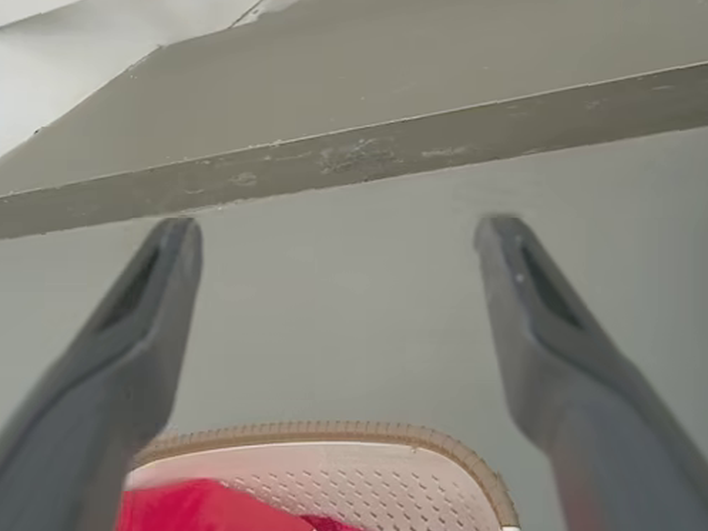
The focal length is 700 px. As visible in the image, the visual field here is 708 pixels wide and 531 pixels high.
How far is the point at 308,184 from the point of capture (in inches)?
28.30

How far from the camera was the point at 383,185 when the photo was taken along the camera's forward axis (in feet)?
2.269

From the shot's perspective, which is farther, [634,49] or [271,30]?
[271,30]

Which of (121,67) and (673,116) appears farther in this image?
(121,67)

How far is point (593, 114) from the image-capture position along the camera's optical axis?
600 millimetres

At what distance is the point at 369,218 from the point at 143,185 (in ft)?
0.873

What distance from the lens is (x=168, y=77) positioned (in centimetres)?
83.8

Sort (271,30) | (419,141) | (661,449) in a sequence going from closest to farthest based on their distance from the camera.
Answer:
(661,449) < (419,141) < (271,30)

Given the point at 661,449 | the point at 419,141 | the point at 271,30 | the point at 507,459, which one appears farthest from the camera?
the point at 271,30

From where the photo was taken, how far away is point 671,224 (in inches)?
21.92

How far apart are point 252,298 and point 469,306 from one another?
211 mm

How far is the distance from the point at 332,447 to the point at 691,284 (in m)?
0.297

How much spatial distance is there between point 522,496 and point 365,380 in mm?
150

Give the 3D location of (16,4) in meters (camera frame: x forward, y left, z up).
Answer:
(0.727, 0.376, 0.290)

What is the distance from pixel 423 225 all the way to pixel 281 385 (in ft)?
0.628

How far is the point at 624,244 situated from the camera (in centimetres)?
56.2

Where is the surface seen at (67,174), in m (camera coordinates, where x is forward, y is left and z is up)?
(0.783, 0.331, 0.105)

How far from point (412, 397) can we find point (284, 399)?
11.1cm

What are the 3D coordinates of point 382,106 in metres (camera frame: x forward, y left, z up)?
(0.658, -0.029, 0.154)

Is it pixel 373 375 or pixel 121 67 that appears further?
pixel 121 67

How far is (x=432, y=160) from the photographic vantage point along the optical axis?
26.32 inches

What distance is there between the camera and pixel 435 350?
22.42 inches

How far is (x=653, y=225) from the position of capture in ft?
1.840
